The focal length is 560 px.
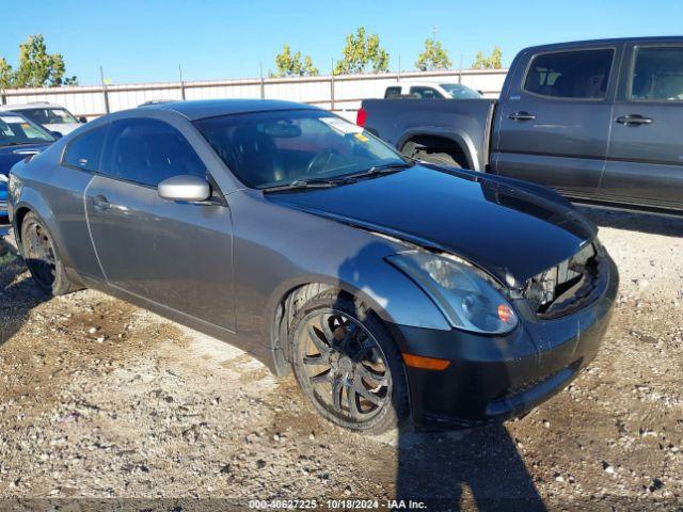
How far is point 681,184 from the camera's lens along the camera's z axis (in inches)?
194

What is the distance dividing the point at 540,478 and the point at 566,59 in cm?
456

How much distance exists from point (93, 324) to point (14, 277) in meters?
1.58

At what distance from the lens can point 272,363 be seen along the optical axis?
3.05 m

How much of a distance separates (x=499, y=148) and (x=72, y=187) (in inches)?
160

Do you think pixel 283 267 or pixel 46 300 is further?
pixel 46 300

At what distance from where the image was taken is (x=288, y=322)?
296 centimetres

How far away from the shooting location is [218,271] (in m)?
3.13

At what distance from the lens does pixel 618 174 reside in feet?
17.2

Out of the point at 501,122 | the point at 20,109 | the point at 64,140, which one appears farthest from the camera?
the point at 20,109

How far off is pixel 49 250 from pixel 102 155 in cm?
115

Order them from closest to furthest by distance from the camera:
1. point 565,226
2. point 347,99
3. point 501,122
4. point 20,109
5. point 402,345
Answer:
point 402,345
point 565,226
point 501,122
point 20,109
point 347,99

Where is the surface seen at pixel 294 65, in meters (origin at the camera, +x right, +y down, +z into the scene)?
(-4.70, -18.87, 55.97)

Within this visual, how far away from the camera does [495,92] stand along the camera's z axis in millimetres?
23172

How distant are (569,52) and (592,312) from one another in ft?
12.6

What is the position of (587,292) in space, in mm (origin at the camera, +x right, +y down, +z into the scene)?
(1252, 187, 2875)

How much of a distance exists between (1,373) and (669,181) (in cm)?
542

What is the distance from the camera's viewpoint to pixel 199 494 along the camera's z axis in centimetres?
246

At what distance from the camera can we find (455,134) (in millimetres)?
5973

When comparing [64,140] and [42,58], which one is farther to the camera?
[42,58]

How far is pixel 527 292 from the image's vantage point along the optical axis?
257cm

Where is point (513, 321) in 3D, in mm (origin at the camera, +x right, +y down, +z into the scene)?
(735, 280, 2410)

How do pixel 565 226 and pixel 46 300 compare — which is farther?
pixel 46 300
